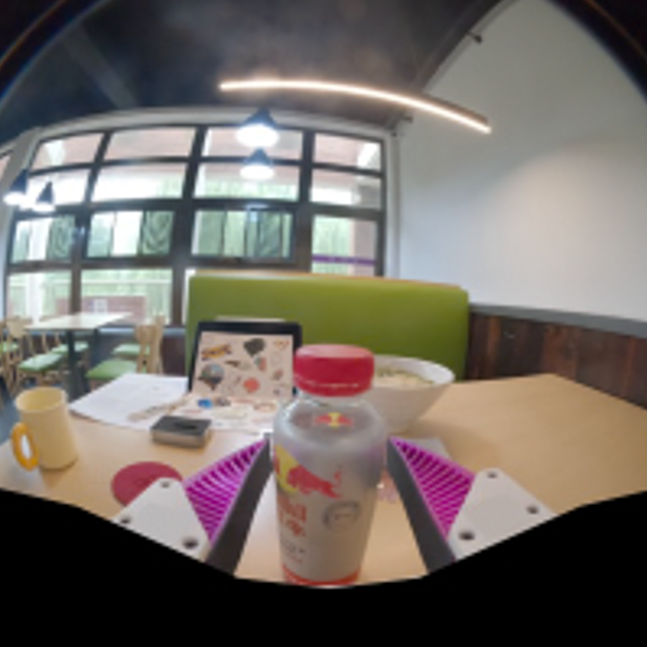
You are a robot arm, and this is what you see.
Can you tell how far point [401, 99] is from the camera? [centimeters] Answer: 80.3 centimeters
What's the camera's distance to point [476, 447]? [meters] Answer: 0.340 meters
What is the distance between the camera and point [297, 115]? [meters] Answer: 2.475 meters
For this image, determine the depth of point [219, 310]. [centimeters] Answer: 110.6 centimeters
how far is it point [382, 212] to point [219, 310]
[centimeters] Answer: 239.8 centimeters
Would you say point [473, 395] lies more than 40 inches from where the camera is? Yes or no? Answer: no
